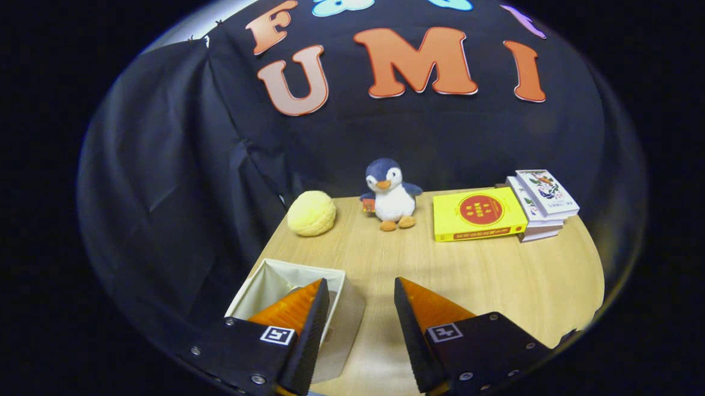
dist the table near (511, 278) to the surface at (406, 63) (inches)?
I get 29.5 in.
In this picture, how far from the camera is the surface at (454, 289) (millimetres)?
357 mm, roughly.
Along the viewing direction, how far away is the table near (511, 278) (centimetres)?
I'd say 31.5 cm.
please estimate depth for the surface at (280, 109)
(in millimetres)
Roughly 694 mm from the viewpoint.
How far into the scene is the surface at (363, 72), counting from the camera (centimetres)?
Roughly 51.5 cm.
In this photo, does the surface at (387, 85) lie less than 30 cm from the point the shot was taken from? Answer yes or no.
no
